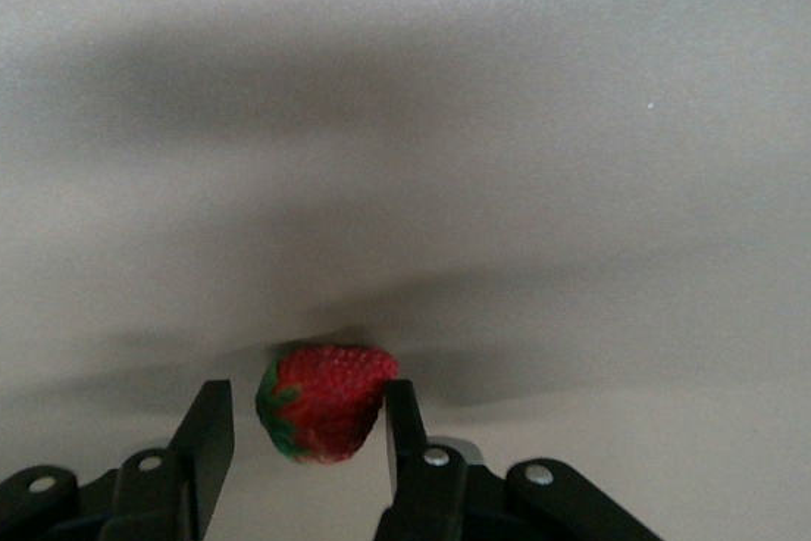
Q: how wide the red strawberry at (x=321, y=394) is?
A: Roughly 3.1 centimeters
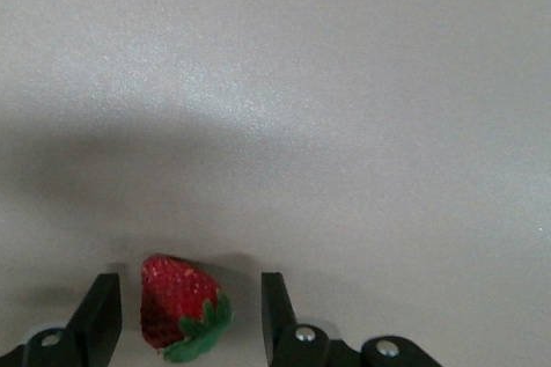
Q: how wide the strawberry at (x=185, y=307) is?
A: Roughly 3.2 centimeters
